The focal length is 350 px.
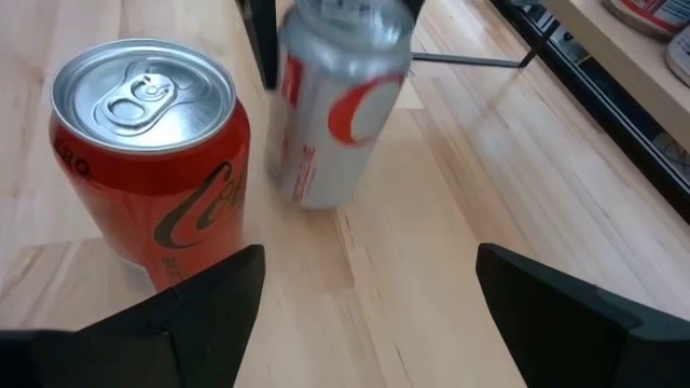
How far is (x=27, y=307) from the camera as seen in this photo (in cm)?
17.5

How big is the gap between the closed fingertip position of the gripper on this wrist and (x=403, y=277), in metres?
0.143

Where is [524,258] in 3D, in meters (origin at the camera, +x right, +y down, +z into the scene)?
(0.048, 0.016, 0.091)

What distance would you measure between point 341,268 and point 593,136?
38.1 centimetres

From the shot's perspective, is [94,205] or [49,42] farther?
[49,42]

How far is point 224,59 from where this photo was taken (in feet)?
1.048

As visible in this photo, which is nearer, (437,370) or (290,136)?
(290,136)

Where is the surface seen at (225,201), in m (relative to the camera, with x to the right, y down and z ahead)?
(-0.046, 0.002, 0.139)

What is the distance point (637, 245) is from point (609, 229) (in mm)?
30

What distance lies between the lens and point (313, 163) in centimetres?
19.4

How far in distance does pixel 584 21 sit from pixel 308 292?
234mm

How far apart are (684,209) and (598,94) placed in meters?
0.169

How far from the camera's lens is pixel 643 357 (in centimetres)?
5.5

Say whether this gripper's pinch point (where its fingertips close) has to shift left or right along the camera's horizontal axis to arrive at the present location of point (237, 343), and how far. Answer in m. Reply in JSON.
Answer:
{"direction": "left", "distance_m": 0.036}

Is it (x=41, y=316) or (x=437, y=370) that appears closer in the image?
(x=41, y=316)

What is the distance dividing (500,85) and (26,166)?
46.0 centimetres

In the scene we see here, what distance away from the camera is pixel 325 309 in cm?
21.5

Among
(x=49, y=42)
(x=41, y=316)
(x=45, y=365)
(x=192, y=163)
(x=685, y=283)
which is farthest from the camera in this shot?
(x=685, y=283)

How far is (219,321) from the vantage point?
0.248 ft

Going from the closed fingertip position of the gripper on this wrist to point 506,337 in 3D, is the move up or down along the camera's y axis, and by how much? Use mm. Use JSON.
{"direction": "down", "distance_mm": 19}

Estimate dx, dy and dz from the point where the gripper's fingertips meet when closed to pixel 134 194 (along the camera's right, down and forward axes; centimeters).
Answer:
(-7.7, -1.9, 0.2)

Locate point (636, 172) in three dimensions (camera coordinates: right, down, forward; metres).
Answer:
(0.343, -0.026, 0.403)

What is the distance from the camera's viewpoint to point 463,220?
28.7 cm

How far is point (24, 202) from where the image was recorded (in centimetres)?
20.3

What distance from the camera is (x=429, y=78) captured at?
0.394 meters

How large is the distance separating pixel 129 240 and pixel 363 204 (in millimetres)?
167

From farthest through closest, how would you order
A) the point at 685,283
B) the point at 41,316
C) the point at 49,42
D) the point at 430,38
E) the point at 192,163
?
the point at 430,38 > the point at 685,283 > the point at 49,42 > the point at 41,316 > the point at 192,163
